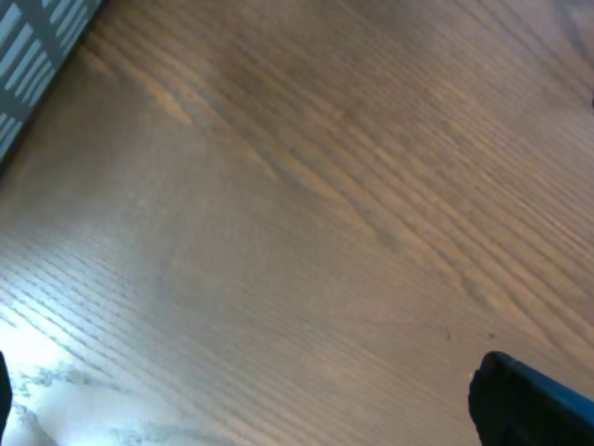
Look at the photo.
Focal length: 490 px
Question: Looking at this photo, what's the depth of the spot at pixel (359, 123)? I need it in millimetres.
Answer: 376 millimeters

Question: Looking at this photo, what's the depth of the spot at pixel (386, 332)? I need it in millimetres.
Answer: 389 millimeters

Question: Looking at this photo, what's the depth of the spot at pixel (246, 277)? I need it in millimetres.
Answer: 357 millimeters

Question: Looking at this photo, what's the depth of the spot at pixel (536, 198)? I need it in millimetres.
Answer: 421 millimeters

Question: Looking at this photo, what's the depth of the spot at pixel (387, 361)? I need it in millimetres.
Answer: 391 millimeters

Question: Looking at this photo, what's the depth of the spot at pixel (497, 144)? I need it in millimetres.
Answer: 409 millimeters

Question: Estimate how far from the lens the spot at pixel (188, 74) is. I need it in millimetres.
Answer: 338 millimeters

